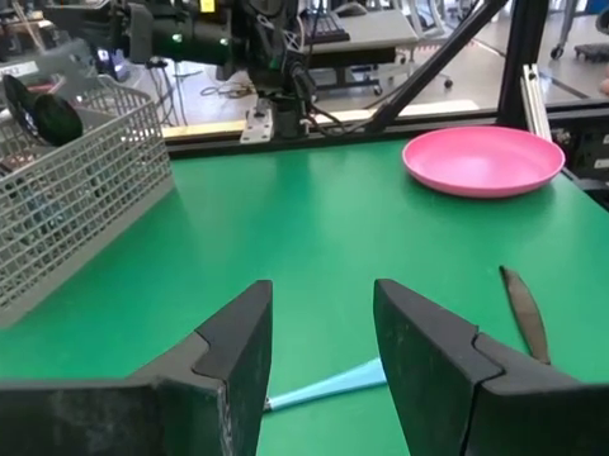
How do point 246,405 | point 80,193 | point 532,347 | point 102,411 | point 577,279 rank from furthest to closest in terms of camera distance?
point 80,193 > point 577,279 > point 532,347 > point 246,405 > point 102,411

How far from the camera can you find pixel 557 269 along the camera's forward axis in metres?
0.39

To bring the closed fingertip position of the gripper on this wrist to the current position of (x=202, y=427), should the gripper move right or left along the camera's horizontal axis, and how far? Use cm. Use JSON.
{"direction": "left", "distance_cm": 1.8}

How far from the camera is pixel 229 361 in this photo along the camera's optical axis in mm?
64

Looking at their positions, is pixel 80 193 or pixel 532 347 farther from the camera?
pixel 80 193

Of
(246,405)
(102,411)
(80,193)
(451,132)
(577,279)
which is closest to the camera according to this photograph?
(102,411)

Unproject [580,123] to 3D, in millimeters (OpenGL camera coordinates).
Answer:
(439, 167, -667)

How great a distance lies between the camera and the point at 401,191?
1.750 ft

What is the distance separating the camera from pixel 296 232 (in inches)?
18.74

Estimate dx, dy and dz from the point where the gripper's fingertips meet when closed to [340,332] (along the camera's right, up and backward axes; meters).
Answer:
(0.024, -0.068, -0.236)

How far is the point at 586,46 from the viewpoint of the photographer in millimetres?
3719

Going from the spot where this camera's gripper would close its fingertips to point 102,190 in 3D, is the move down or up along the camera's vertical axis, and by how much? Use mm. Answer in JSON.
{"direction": "up", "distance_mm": 65}

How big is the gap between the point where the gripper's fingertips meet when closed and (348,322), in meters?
0.26

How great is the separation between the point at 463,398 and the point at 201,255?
0.42 m

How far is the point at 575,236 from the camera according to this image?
42.5cm

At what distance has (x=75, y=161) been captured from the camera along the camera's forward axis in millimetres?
435

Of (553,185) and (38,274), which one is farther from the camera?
(553,185)

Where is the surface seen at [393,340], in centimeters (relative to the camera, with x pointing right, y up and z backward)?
(2.0, -2.5, -9.1)

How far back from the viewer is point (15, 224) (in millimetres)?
380

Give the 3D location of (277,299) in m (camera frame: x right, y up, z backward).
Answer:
(-0.026, -0.068, -0.387)

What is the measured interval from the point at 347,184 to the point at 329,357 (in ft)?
0.95

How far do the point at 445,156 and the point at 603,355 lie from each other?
13.60 inches

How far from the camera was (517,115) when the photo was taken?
657mm

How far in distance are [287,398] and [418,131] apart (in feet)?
1.68

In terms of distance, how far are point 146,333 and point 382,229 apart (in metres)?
0.27

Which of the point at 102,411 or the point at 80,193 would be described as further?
the point at 80,193

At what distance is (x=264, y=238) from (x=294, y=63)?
12.00 inches
